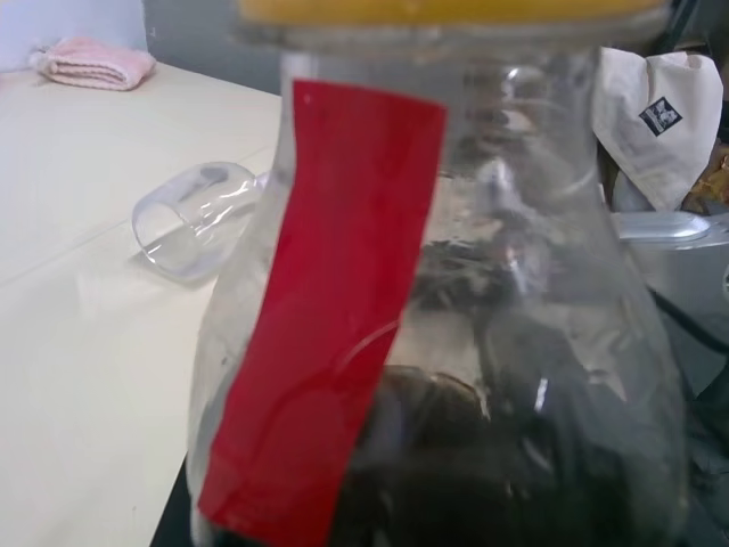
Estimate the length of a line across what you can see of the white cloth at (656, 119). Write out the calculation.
Actual size ~ 27.1 cm
Opposite edges: (648, 198), (663, 56)
Size in the image = sqrt((663 - 648)**2 + (198 - 56)**2) = 143 px
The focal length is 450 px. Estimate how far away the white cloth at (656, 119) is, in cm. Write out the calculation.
Depth = focal length * actual size / size in the image = 450 * 27.1 / 143 = 85.3 cm
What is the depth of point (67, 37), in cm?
62.9
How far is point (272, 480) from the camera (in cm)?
7.2
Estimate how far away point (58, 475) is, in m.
0.191
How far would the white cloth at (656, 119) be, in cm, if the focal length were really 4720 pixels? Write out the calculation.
Depth = focal length * actual size / size in the image = 4720 * 27.1 / 143 = 894.5 cm
